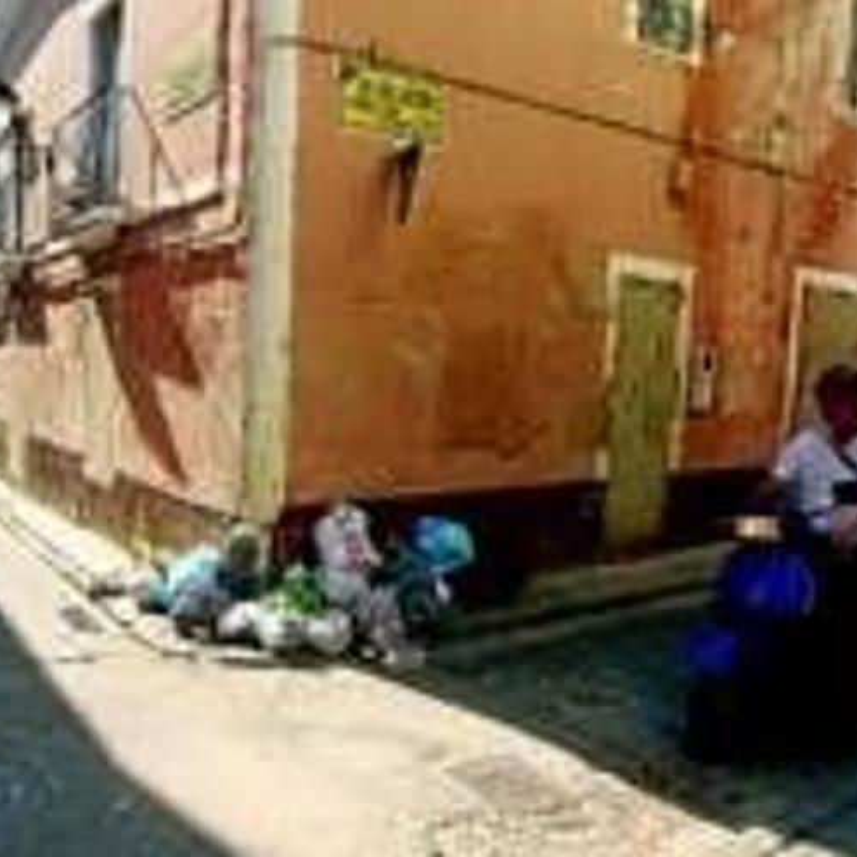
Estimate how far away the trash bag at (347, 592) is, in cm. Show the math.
Opposite edges: (321, 587), (370, 587)
Real span ≈ 30.0 cm
Apparent span = 370 − 321 = 49 px
Focal length ≈ 1410 px
Distance from the camera = focal length × real span ÷ apparent span = 1410 × 30.0 ÷ 49 = 863.3 cm
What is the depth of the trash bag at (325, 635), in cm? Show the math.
Opposite edges: (303, 631), (353, 631)
Real span ≈ 29.4 cm
Apparent span = 353 − 303 = 50 px
Distance from the camera = focal length × real span ÷ apparent span = 1410 × 29.4 ÷ 50 = 829.1 cm
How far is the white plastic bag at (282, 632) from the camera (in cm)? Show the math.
Opposite edges: (254, 630), (303, 630)
Real span ≈ 28.5 cm
Apparent span = 303 − 254 = 49 px
Distance from the camera = focal length × real span ÷ apparent span = 1410 × 28.5 ÷ 49 = 820.1 cm
